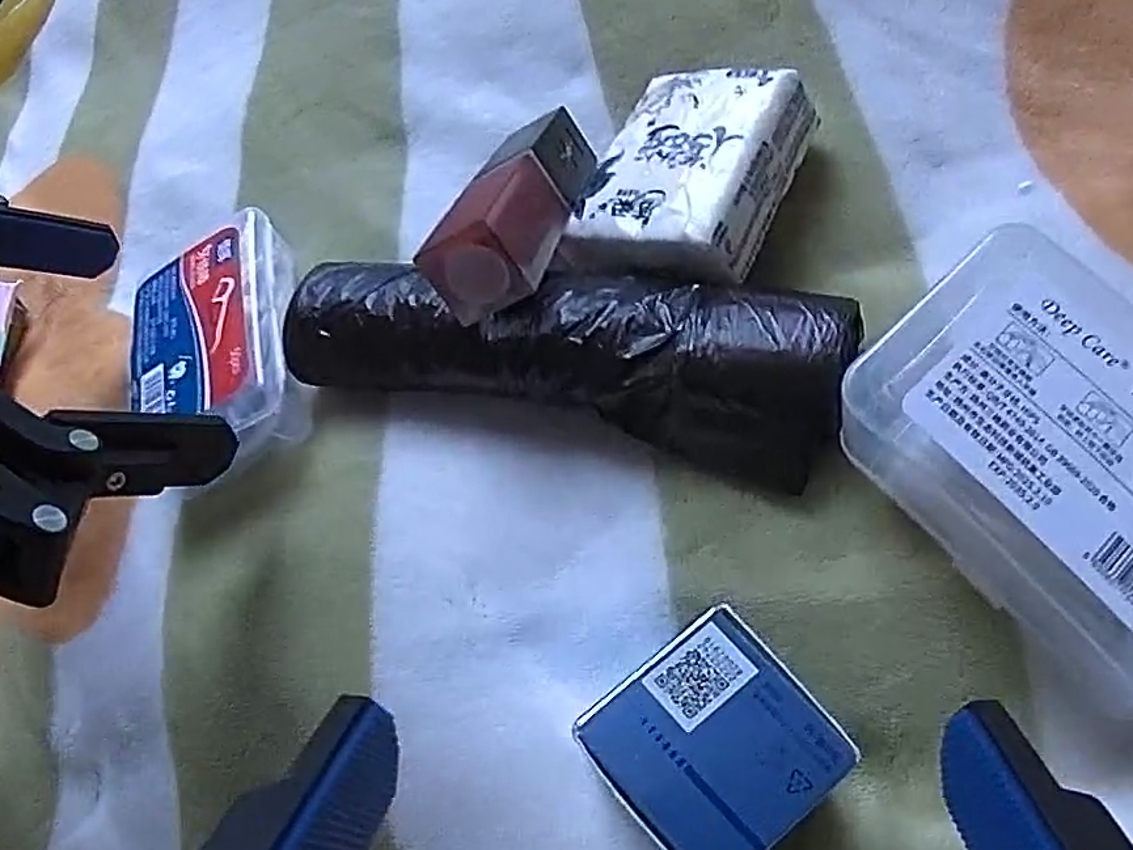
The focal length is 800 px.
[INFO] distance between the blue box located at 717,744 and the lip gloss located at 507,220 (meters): 0.11
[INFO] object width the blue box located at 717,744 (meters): 0.04
